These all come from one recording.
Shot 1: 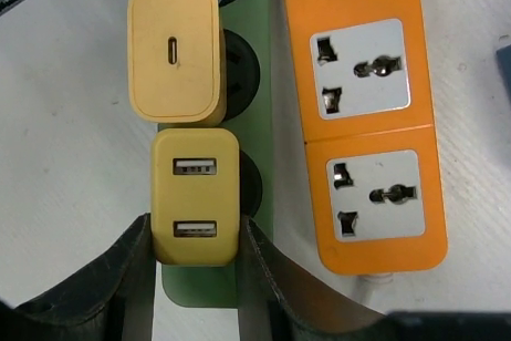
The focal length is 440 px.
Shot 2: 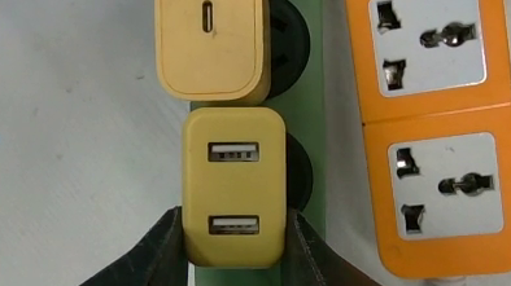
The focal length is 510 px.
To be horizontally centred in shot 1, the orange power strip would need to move left.
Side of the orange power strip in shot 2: right.
